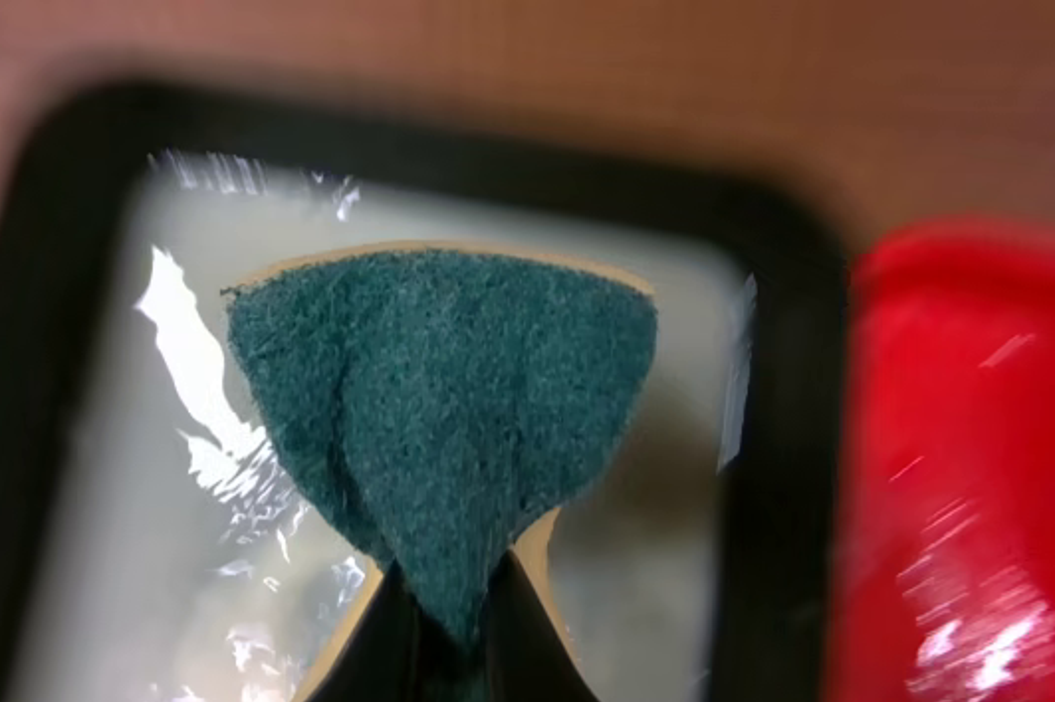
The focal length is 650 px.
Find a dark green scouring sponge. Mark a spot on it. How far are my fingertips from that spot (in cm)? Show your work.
Where the fingertips would meet: at (452, 586), depth ≈ 9.5 cm
Dark green scouring sponge: at (443, 363), depth ≈ 8.1 cm
Forward = object depth − fingertip depth = 8.1 − 9.5 = -1.4 cm
Right of the fingertips ≈ -0.1 cm
Down from the fingertips ≈ -3.3 cm
Total distance = √(forward² + right² + down²) = √((-1.4)² + (-0.1)² + (-3.3)²) = 3.6 cm
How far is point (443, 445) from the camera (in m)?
0.082
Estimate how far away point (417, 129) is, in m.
0.150
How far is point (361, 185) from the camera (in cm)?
17.8
